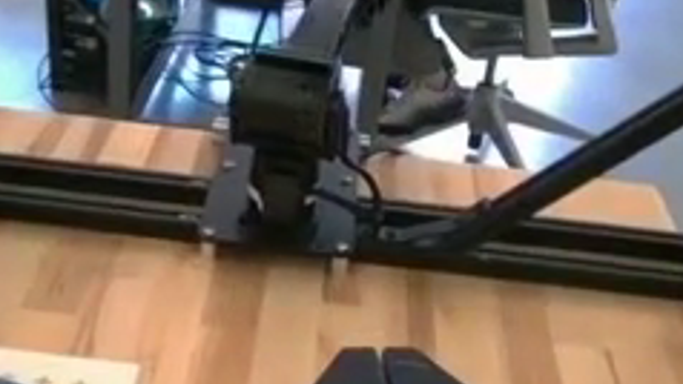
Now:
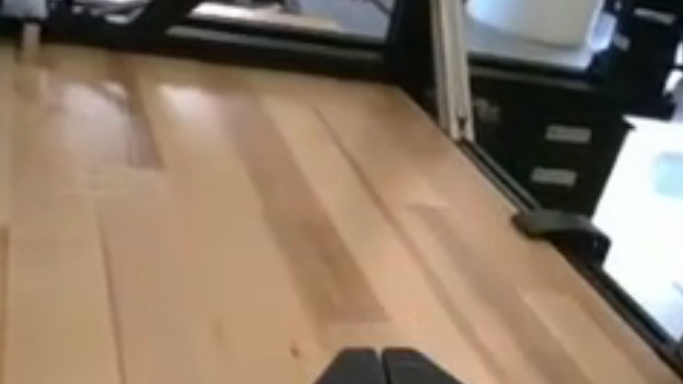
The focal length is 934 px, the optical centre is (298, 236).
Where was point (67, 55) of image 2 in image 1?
[371, 280]
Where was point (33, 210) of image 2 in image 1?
out of view
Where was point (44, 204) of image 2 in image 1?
out of view
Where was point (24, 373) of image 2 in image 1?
out of view
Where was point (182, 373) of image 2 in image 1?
out of view
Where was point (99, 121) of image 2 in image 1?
out of view
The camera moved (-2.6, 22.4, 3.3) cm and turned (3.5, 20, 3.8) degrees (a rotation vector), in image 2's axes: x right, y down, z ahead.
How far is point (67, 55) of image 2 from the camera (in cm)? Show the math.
Match in image 1: (371, 280)
Lens distortion: small
With the camera's turn undone = (371, 280) rotated by (-3.5, -20, -3.8) degrees = (43, 347)
Disparity in y = 347 − 55 = 292 px
Pixels from centre = 347 − 236 = 111 px
Depth = (focal length × move down − pixels from centre × move ahead) ÷ disparity = (934 × 22.4 − 111 × 3.3) ÷ 292 = (20921.6 − 366.3) ÷ 292 = 20555.3 ÷ 292 = 70.4 cm
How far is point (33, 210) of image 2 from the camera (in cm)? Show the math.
Match in image 1: out of view, so can't triangulate
Depth ≈ 47.6 cm
